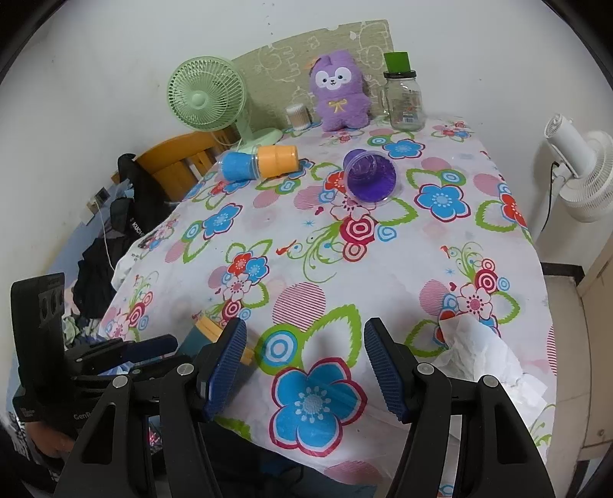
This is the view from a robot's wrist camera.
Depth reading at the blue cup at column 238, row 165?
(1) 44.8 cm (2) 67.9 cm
1
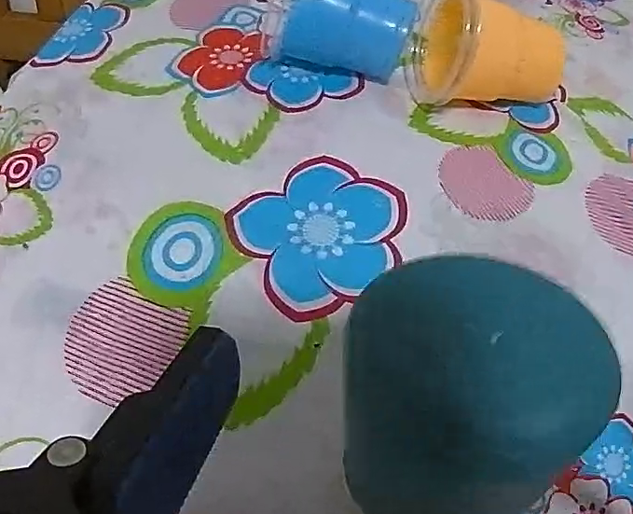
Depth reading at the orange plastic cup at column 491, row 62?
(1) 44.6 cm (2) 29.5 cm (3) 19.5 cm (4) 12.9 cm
2
